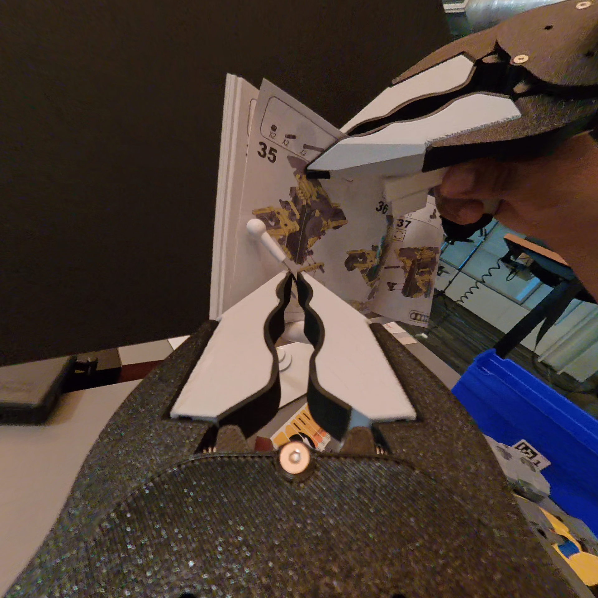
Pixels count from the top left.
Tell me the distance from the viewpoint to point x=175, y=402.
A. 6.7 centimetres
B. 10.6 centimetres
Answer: A.
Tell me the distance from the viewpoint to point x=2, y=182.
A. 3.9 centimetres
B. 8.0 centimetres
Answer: B.
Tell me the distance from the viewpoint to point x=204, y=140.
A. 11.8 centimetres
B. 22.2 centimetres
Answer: A.
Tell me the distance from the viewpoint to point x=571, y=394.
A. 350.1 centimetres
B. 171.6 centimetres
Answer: A.
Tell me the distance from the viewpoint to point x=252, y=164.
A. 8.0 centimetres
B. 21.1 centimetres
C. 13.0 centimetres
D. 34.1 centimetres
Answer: C.
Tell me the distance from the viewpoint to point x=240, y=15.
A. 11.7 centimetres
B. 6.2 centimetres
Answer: A.
